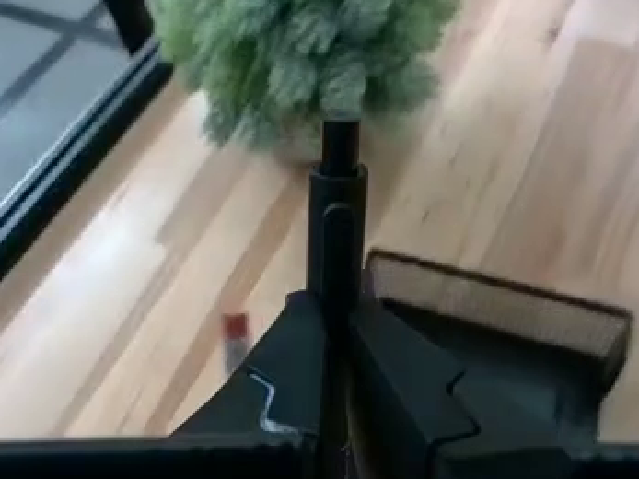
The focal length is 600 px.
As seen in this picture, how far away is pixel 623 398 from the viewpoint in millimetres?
255

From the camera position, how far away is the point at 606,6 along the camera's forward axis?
0.382m

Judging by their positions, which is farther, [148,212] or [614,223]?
[148,212]

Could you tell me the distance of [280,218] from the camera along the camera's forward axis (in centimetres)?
33.2

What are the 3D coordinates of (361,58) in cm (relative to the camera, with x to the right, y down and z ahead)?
(1.8, -7.8, 25.6)

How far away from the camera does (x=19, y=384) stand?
30.2 cm

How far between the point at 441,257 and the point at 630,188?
104 mm

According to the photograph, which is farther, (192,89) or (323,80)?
(192,89)

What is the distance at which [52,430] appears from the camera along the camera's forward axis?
0.936ft

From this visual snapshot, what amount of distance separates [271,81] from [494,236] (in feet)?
0.457

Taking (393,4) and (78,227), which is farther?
(78,227)

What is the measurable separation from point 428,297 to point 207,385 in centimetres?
11.4

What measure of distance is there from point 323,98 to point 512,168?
0.130 meters

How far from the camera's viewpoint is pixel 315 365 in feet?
0.249

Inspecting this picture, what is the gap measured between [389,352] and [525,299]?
0.724 feet

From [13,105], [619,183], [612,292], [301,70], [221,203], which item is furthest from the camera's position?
[13,105]

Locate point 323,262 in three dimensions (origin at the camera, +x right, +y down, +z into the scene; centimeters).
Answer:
(0.0, 0.4, 9.9)

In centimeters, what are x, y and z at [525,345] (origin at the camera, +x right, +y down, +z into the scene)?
(9.2, 4.7, 27.1)

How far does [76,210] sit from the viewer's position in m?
0.361

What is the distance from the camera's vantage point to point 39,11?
2.179 meters

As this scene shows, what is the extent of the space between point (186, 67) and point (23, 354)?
0.174 metres

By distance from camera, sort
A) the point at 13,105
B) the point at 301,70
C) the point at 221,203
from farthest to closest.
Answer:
the point at 13,105 → the point at 221,203 → the point at 301,70

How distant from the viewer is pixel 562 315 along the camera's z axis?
27.7 cm
